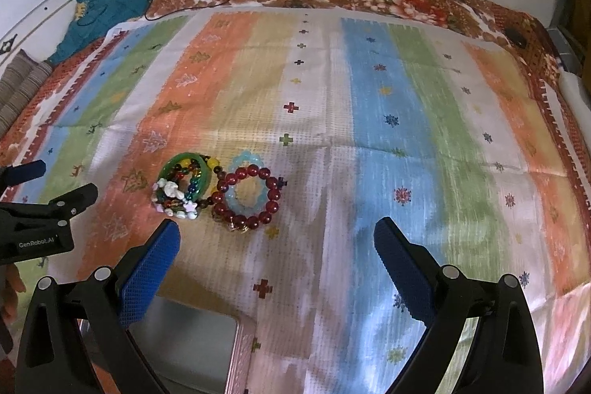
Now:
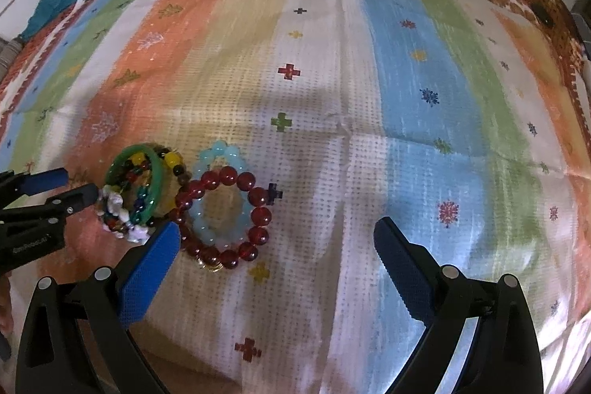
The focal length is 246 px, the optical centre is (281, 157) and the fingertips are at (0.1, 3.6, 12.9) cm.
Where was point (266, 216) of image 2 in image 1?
[277, 194]
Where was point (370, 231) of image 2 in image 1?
[344, 204]
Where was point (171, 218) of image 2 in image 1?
[210, 200]
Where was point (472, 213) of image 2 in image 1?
[424, 197]
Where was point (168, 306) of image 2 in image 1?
[205, 261]
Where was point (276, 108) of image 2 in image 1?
[283, 131]
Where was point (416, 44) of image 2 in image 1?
[384, 82]
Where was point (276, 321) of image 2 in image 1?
[283, 262]
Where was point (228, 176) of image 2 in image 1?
[253, 170]
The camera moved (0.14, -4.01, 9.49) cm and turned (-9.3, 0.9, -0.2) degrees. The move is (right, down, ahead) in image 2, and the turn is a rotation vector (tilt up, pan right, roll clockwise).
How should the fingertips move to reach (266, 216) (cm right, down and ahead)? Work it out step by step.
In image 1: (277, 194)
Lens distortion: small
Corrected for the turn = (277, 194) rotated by (9.3, -0.9, 0.2) degrees = (273, 154)
Shift in y = 154 − 216 = -62 px
Pixels from centre = 154 − 157 = -3 px
Depth = (focal length × move down − pixels from centre × move ahead) ÷ shift = (246 × (-4.01) − (-3) × 9.49) ÷ (-62) = (-986.46 − (-28.47)) ÷ (-62) = -957.99 ÷ (-62) = 15.5 cm
Right of the camera = (x − centre x) × depth ÷ focal length = (266 − 281) × 15.5 ÷ 246 = -0.9 cm
Down from the camera = (y − centre y) × depth ÷ focal length = (216 − 157) × 15.5 ÷ 246 = 3.7 cm
Offset = (right, down, depth) − fingertips = (-0.9, 3.7, 15.5) − (0.1, 3.6, 12.9) = (-1.0, 0.1, 2.6) cm
Between the fingers? no
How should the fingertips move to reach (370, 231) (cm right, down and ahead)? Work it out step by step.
In image 1: (344, 204)
Lens distortion: small
Corrected for the turn = (344, 204) rotated by (9.3, -0.9, 0.2) degrees = (339, 164)
Shift in y = 164 − 231 = -67 px
Pixels from centre = 164 − 157 = 7 px
Depth = (focal length × move down − pixels from centre × move ahead) ÷ shift = (246 × (-4.01) − 7 × 9.49) ÷ (-67) = (-986.46 − 66.43) ÷ (-67) = -1052.89 ÷ (-67) = 15.7 cm
Right of the camera ≈ 6.1 cm
Down from the camera ≈ 5.2 cm
Offset = (right, down, depth) − fingertips = (6.1, 5.2, 15.7) − (0.1, 3.6, 12.9) = (6.0, 1.6, 2.8) cm
Between the fingers? no
